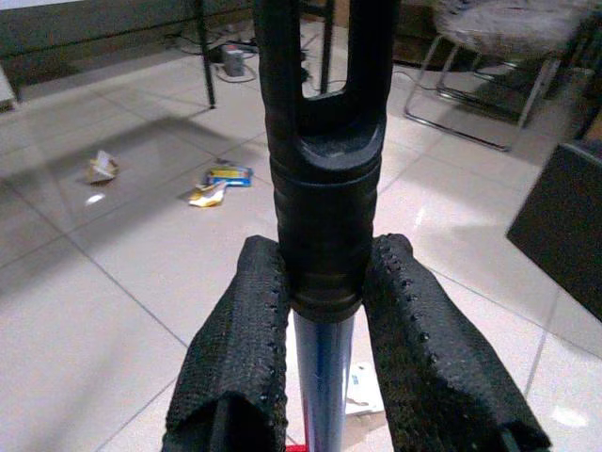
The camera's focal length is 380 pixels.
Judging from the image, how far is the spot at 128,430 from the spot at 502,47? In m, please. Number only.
1.641
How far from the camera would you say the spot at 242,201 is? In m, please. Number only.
1.151
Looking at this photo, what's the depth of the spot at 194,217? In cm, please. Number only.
109.5
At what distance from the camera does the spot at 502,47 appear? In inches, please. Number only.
55.5
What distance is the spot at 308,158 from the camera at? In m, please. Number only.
0.071
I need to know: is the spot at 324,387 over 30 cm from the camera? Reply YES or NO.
NO
